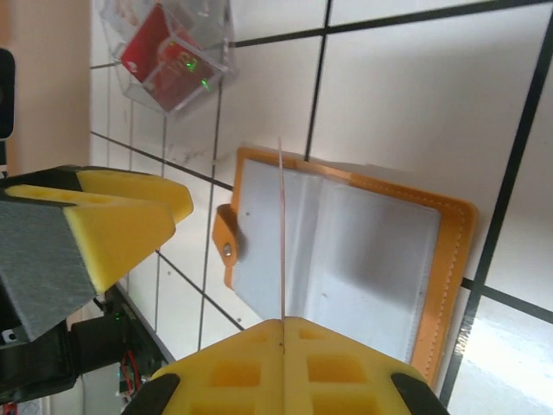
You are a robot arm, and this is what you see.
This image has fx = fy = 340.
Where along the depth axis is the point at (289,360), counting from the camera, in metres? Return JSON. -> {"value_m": 0.067}
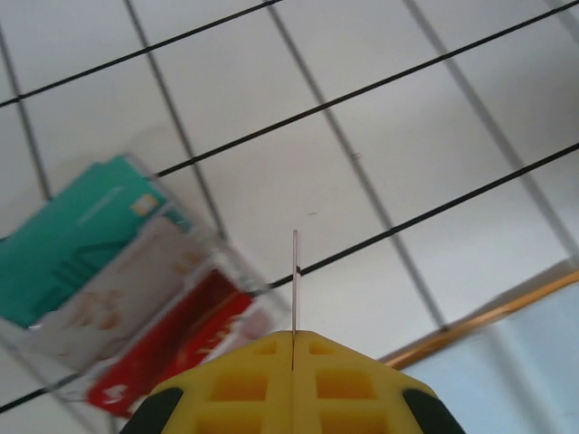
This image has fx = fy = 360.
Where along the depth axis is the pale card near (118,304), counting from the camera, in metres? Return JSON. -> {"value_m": 0.173}
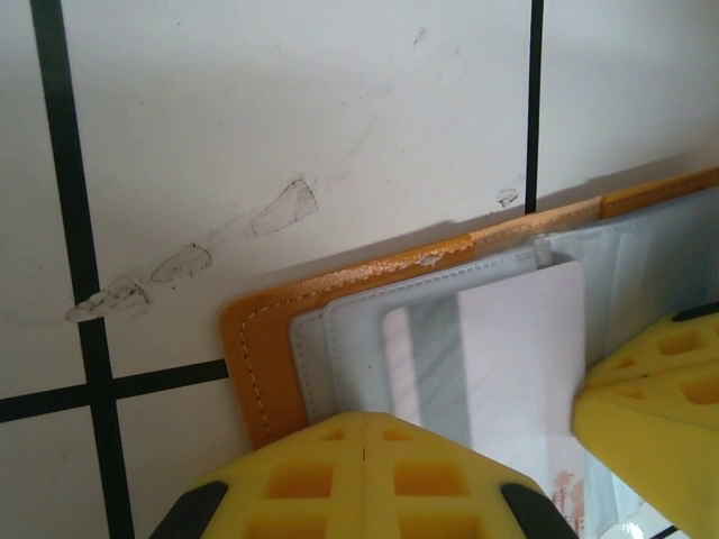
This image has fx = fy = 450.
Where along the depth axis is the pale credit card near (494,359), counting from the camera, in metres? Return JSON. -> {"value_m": 0.104}
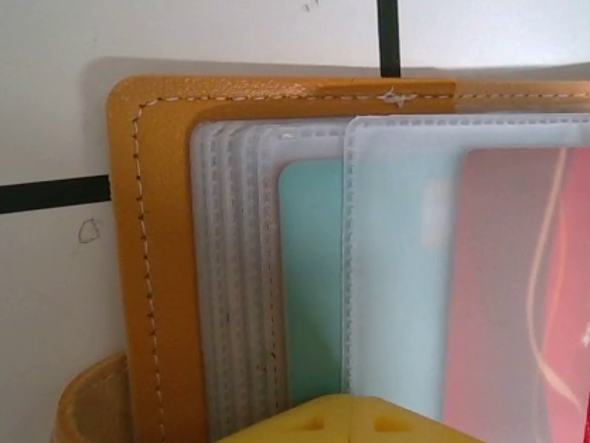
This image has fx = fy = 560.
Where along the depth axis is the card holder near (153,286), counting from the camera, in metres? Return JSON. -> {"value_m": 0.084}
